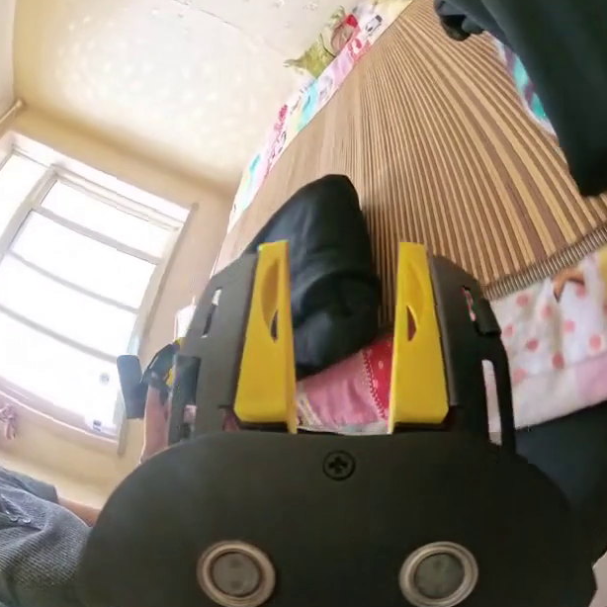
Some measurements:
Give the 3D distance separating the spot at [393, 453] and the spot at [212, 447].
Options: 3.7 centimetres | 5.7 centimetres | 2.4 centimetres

3.7 centimetres

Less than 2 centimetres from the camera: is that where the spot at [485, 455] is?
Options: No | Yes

No

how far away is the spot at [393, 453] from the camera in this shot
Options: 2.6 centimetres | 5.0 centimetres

5.0 centimetres

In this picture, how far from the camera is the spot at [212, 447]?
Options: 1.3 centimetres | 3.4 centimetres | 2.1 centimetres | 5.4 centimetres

5.4 centimetres

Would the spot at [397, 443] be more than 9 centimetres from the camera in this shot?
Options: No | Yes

No

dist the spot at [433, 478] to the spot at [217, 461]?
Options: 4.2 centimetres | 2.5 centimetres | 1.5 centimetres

4.2 centimetres

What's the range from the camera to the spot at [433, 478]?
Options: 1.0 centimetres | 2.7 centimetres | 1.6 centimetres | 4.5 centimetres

4.5 centimetres

